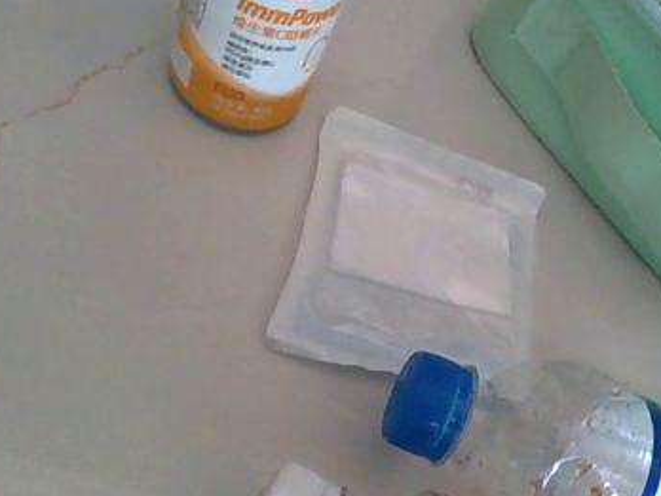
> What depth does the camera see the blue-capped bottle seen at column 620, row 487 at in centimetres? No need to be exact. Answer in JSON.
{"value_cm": 20}
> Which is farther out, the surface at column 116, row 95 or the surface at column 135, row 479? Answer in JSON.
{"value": "surface at column 116, row 95"}
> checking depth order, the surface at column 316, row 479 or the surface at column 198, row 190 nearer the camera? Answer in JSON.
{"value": "surface at column 316, row 479"}
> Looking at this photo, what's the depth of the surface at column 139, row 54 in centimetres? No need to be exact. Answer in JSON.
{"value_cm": 30}
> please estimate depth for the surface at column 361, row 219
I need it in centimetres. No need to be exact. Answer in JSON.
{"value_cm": 29}
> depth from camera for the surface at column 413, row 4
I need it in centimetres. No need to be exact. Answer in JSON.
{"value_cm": 37}
